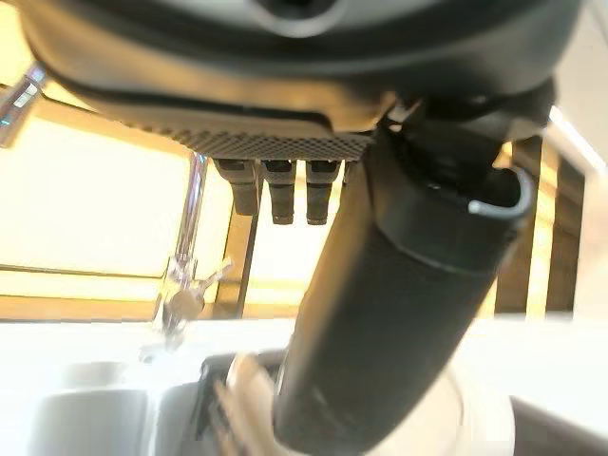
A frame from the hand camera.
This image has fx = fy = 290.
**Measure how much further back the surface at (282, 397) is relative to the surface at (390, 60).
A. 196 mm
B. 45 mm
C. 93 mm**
B.

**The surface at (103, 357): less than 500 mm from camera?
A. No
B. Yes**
B.

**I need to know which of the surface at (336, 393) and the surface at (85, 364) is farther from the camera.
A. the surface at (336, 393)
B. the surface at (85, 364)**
B.

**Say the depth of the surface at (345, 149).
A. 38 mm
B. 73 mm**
B.

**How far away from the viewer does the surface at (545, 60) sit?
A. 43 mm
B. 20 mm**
A.

